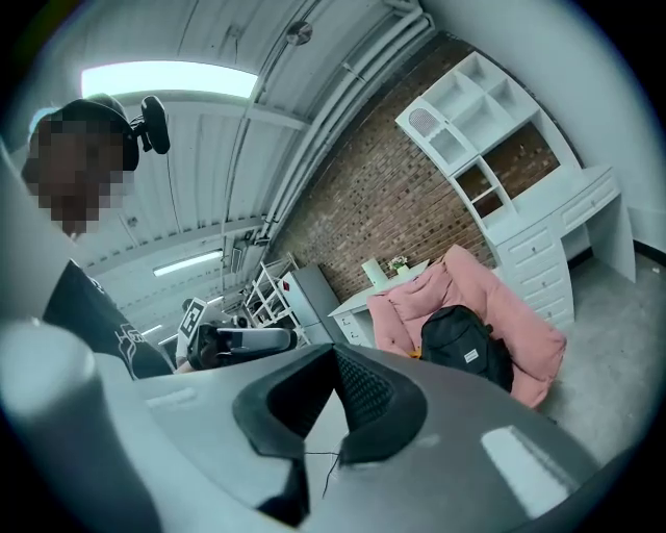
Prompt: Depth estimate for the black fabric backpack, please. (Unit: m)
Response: 0.44 m

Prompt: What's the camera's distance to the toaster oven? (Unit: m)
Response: This photo doesn't show any toaster oven.

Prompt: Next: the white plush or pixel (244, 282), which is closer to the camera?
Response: I can't answer that: there isn't a white plush in the photo.

